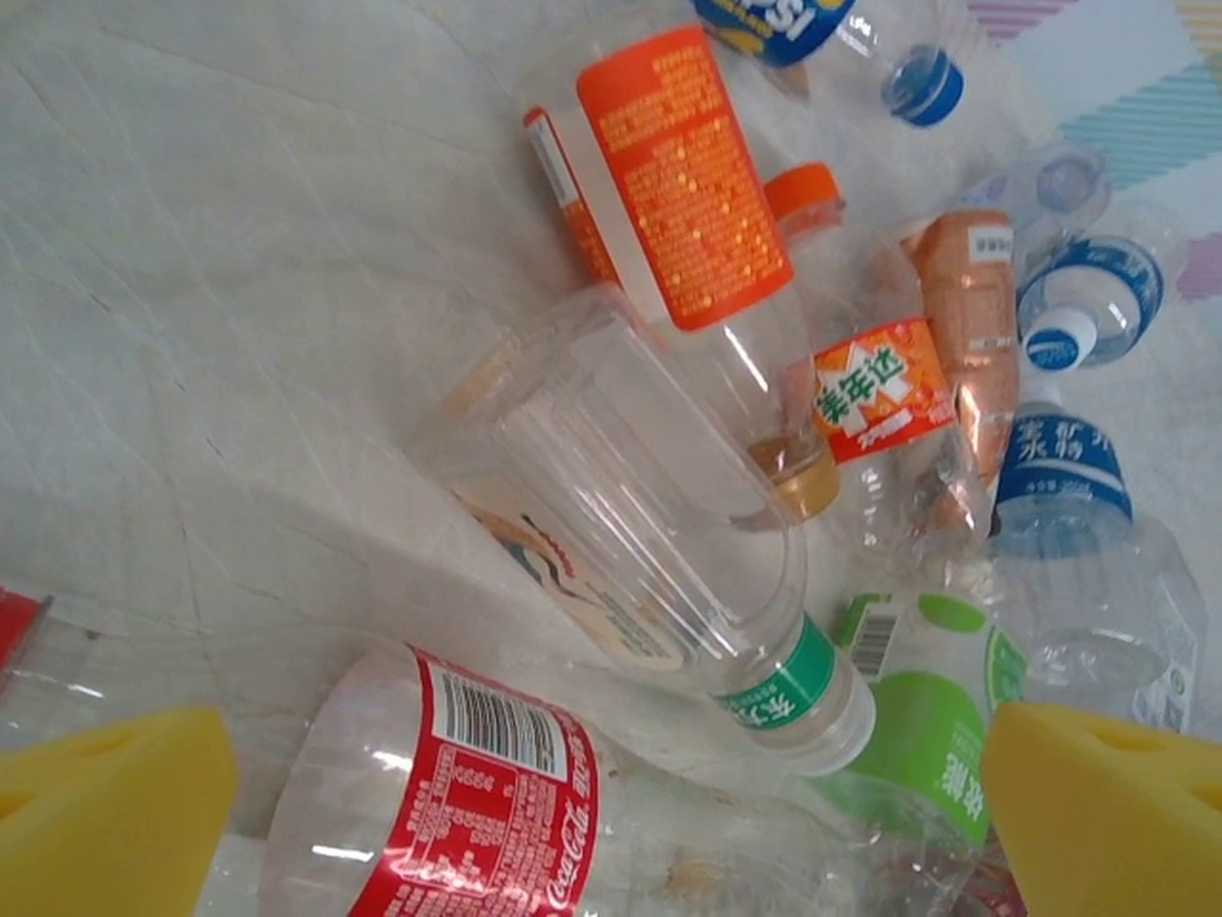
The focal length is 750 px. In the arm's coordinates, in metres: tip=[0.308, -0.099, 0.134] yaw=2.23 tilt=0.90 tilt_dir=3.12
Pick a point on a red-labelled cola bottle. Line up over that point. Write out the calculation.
Red-labelled cola bottle: pixel (478, 803)
Going straight down, the gripper lands at: (374, 697)
Error right in the image ≈ 0.013 m
Error up in the image ≈ -0.019 m
Image right, in the arm's axes = (cos(yaw), sin(yaw)) = (cos(2.23), sin(2.23)) = (-0.612, 0.790)
Image up, in the arm's axes = (-sin(yaw), cos(yaw)) = (-0.790, -0.612)
Move = error right * image right + error up * image up = 0.013 * (-0.612, 0.790) + (-0.019) * (-0.790, -0.612) = (0.007, 0.022) m
Goal = tip + move = (0.308, -0.099) + (0.007, 0.022) = (0.315, -0.077) m
Length of the move = sqrt(0.007^2 + 0.022^2) = 0.023 m
Lined up already (within 0.02 m)? 0.023 >= 0.02, so no
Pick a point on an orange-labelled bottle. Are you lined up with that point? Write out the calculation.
Orange-labelled bottle: pixel (678, 182)
Going straight down, the gripper lands at: (374, 697)
Error right in the image ≈ 0.069 m
Error up in the image ≈ 0.129 m
Image right, in the arm's axes = (cos(yaw), sin(yaw)) = (cos(2.23), sin(2.23)) = (-0.612, 0.790)
Image up, in the arm's axes = (-sin(yaw), cos(yaw)) = (-0.790, -0.612)
Move = error right * image right + error up * image up = 0.069 * (-0.612, 0.790) + 0.129 * (-0.790, -0.612) = (-0.144, -0.024) m
Goal = tip + move = (0.308, -0.099) + (-0.144, -0.024) = (0.164, -0.123) m
Length of the move = sqrt((-0.144)^2 + (-0.024)^2) = 0.146 m
Lined up (within 0.02 m)? 0.146 >= 0.02, so no
